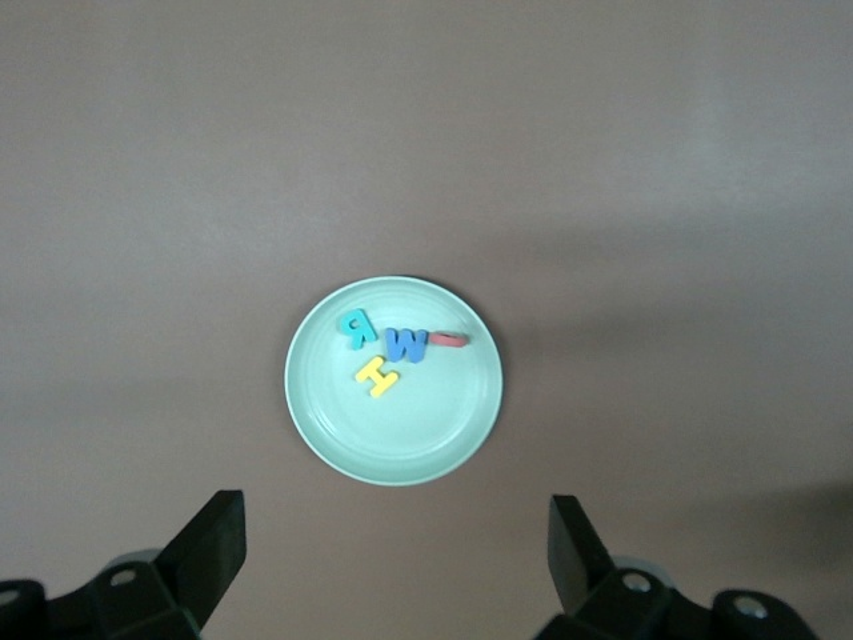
from the fingertips, is the mint green plate seen at (400,435) under 20 cm away
Options: No | Yes
No
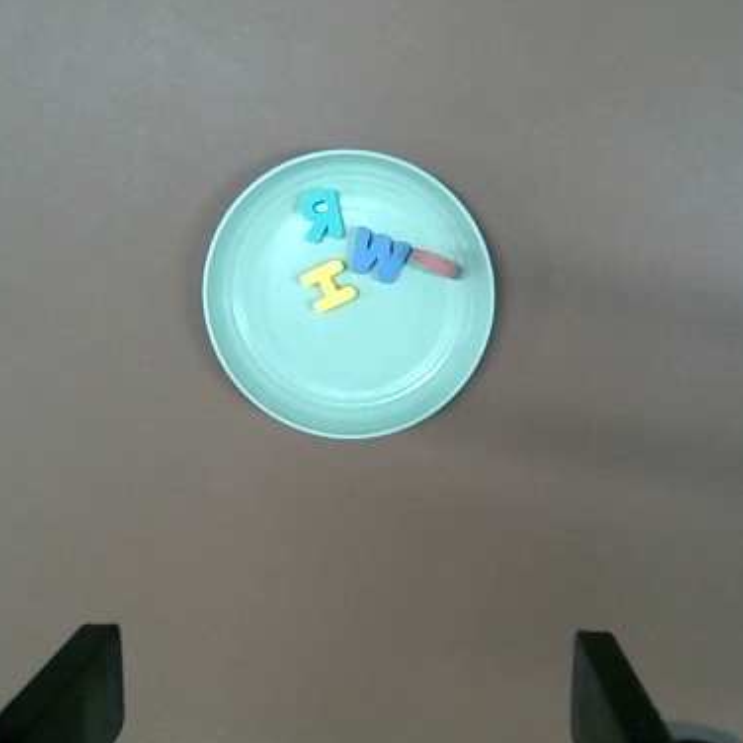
from the fingertips, is the mint plate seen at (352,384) under 60 cm away
Options: Yes | No
Yes
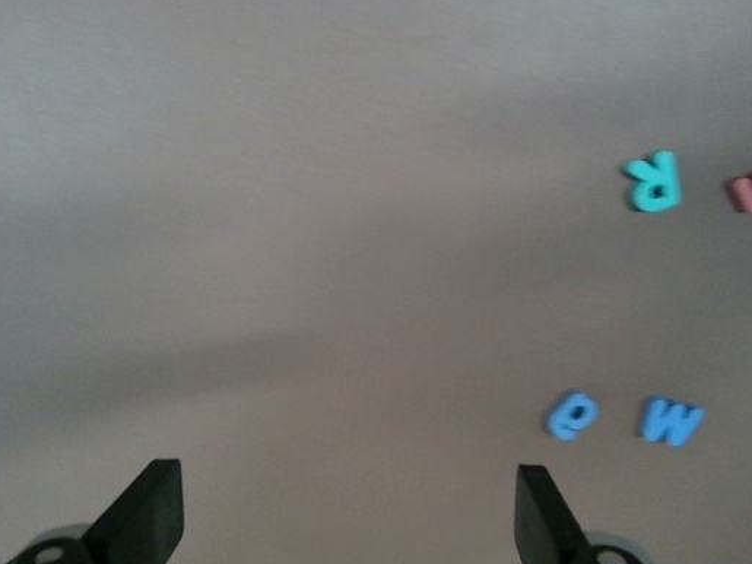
from the fingertips, is the blue small letter seen at (571,417) under 17 cm away
Options: No | Yes
No
